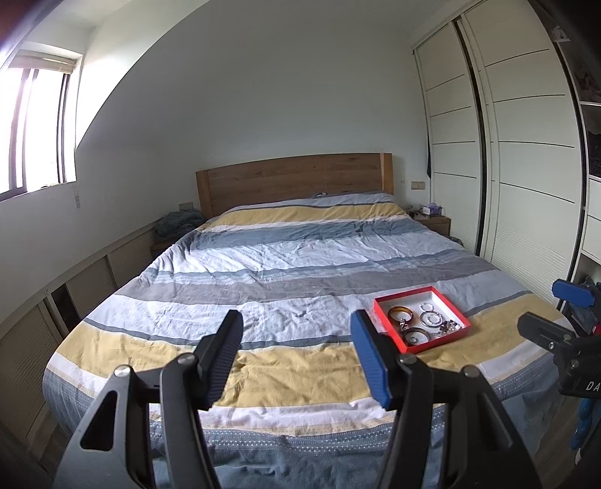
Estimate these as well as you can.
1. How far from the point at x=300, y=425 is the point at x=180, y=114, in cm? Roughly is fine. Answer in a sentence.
The point at x=300, y=425 lies at a distance from the point at x=180, y=114 of about 256 centimetres.
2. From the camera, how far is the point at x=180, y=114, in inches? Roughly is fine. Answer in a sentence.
The estimated depth of the point at x=180, y=114 from the camera is 71 inches.
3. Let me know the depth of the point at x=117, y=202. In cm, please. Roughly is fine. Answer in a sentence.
In this image, the depth of the point at x=117, y=202 is roughly 136 centimetres.
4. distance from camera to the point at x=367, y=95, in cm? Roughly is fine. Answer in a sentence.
The point at x=367, y=95 is at a depth of 180 centimetres.
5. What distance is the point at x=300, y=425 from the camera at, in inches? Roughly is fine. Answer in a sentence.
The distance from the camera to the point at x=300, y=425 is 12 inches.
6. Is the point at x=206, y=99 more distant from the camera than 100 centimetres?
Yes.
